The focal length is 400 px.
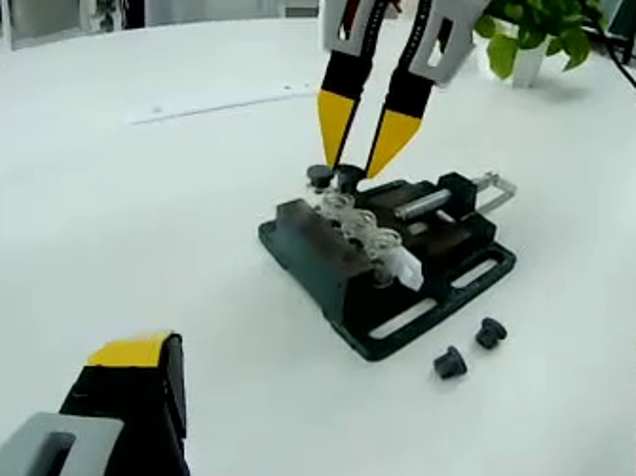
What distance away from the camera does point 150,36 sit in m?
0.846

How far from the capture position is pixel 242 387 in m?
0.211

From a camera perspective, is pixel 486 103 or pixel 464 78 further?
pixel 464 78

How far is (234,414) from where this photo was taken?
0.647 feet

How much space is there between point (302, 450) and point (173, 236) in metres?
0.191

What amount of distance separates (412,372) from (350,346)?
0.132ft

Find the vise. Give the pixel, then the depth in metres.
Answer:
(439,277), 0.274 metres

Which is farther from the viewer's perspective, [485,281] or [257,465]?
[485,281]

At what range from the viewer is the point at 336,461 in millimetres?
179

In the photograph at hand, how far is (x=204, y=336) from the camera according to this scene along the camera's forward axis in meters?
0.235

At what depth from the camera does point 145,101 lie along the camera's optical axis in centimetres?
51.1

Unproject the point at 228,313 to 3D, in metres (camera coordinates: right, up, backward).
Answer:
(-0.058, -0.050, -0.251)

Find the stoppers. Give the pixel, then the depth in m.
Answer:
(447, 366), 0.213 m

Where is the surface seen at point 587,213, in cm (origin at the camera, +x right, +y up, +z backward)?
(28.3, 1.7, -35.6)

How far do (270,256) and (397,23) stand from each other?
1.203 meters

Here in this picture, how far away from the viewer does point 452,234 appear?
280mm

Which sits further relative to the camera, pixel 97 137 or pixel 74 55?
pixel 74 55

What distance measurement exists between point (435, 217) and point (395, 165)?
131 mm

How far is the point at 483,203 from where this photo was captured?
359 mm
